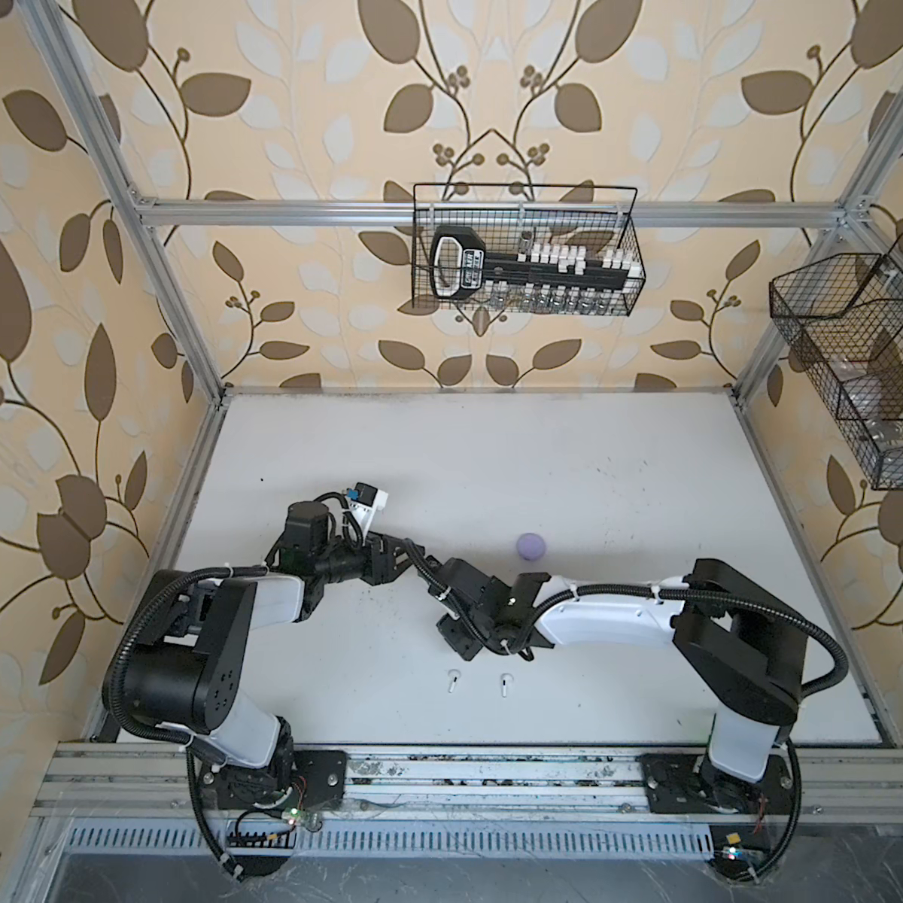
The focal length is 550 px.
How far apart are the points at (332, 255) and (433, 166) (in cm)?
24.3
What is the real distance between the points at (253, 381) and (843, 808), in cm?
126.1
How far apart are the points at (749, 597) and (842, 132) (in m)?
0.78
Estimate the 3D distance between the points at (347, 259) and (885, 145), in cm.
86.7
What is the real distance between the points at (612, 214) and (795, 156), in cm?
29.1
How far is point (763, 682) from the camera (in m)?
0.46
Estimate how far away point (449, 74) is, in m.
0.79
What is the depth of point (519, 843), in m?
0.71
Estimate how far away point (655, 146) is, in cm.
86.1
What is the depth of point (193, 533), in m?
1.02
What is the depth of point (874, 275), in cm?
84.4
